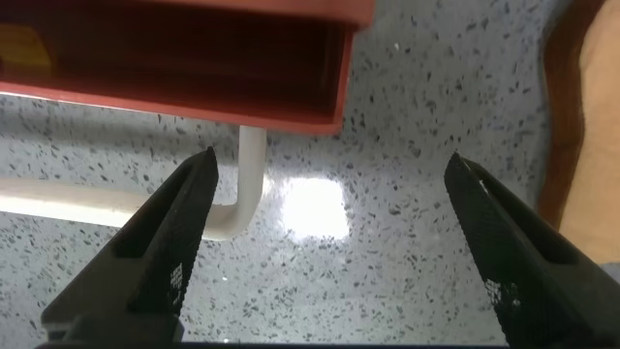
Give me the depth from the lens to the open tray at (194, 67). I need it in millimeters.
roughly 137 millimetres

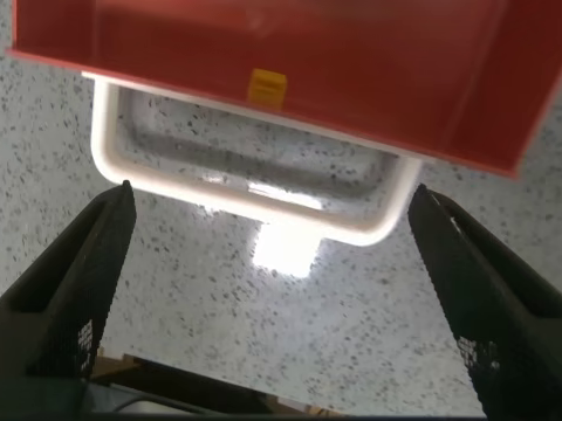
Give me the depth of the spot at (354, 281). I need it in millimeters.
roughly 235 millimetres

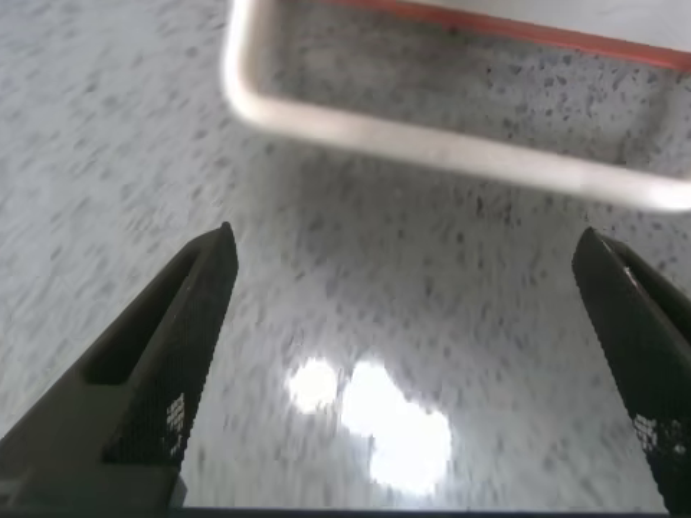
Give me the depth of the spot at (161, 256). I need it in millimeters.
roughly 191 millimetres

